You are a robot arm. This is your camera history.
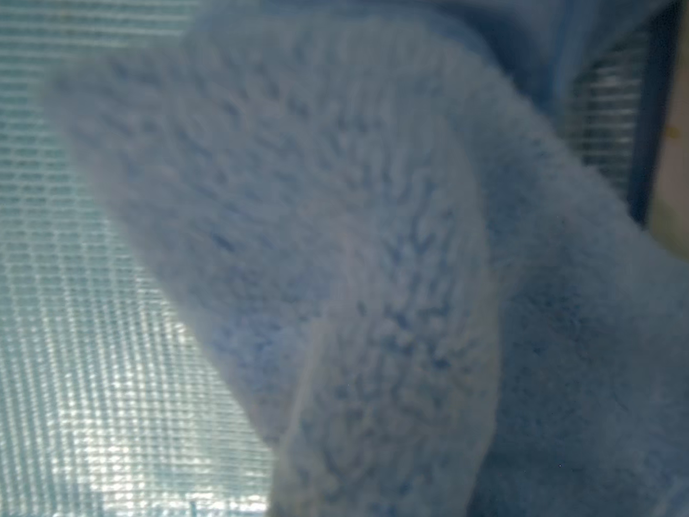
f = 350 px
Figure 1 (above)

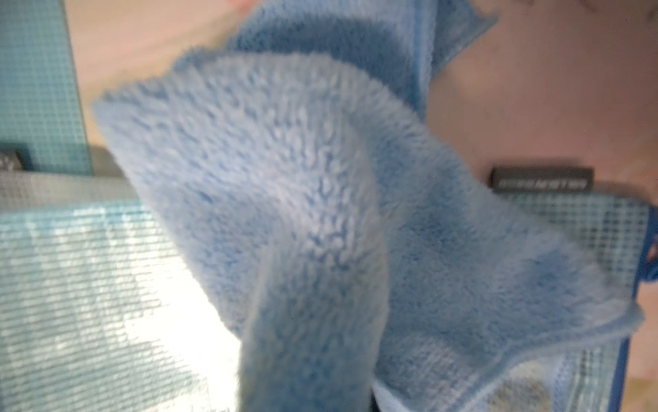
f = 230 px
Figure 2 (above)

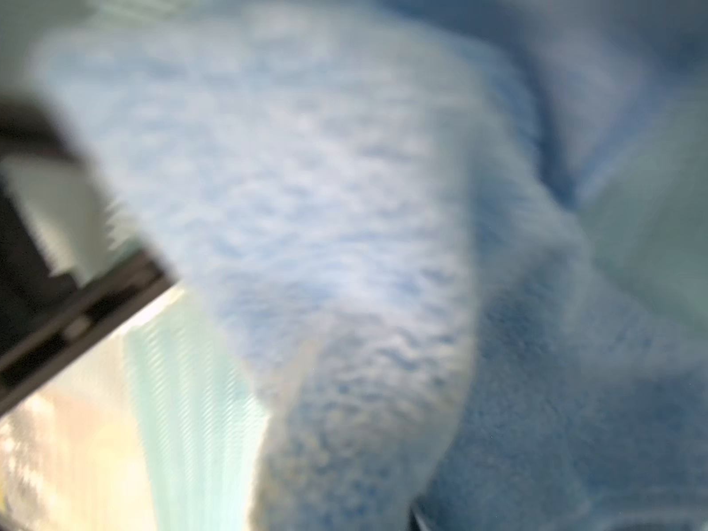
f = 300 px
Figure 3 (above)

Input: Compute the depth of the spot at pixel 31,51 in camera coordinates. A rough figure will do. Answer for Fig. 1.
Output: approx. 10 centimetres
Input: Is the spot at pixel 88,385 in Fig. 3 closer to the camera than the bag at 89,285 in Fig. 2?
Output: no
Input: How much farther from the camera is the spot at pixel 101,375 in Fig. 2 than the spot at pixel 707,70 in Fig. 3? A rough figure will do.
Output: 4 centimetres
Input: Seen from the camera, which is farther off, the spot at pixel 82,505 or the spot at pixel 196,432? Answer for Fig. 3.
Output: the spot at pixel 82,505
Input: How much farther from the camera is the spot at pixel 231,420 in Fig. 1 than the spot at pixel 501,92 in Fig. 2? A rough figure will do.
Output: 2 centimetres
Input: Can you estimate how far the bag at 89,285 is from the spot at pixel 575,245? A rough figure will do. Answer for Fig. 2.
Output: approx. 20 centimetres
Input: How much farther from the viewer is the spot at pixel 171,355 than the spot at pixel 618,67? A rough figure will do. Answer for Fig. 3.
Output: approx. 6 centimetres
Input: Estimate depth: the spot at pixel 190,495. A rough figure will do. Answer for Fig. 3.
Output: approx. 14 centimetres
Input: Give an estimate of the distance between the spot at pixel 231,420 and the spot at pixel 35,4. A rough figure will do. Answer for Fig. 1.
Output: approx. 11 centimetres
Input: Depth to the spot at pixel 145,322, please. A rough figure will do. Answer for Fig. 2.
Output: approx. 10 centimetres
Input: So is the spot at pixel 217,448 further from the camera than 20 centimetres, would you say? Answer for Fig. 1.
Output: no
